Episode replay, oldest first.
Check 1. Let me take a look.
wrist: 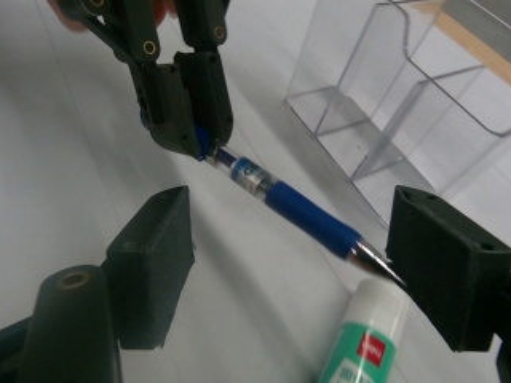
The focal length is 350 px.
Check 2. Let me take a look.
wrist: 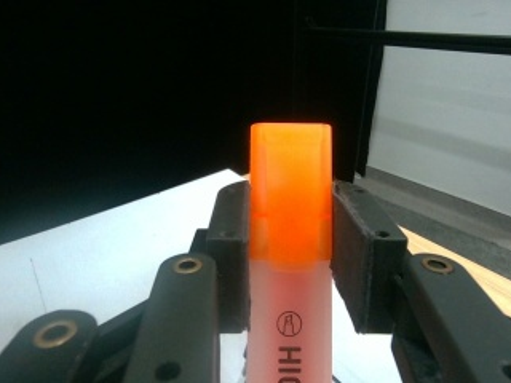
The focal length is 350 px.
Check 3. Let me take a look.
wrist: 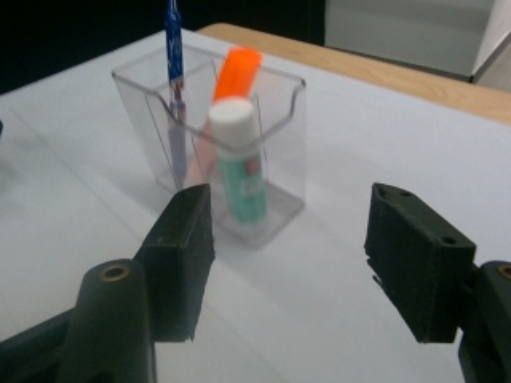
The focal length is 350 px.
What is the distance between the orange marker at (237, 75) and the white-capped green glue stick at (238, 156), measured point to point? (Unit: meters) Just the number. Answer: 0.061
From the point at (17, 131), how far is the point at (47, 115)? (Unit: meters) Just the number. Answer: 0.038
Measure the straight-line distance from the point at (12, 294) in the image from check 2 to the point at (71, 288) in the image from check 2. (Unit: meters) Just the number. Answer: 0.055
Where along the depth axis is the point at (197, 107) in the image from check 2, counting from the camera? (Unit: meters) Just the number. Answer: 1.033
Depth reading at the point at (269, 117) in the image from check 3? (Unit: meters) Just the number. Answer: 0.241
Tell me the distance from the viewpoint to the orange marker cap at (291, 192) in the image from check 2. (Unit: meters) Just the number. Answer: 0.097
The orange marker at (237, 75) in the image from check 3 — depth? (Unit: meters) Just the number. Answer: 0.213
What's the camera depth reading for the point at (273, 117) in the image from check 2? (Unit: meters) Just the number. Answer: 1.298
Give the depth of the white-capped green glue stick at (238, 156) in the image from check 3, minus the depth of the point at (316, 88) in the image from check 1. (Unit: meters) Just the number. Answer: -0.039
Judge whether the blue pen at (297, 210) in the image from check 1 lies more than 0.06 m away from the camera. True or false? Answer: True
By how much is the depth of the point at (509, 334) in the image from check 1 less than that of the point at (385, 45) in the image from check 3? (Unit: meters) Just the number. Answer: 1.570
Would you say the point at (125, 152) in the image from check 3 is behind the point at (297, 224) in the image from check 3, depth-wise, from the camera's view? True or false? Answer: True
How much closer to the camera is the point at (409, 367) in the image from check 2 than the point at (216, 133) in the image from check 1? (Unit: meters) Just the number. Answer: 0.089
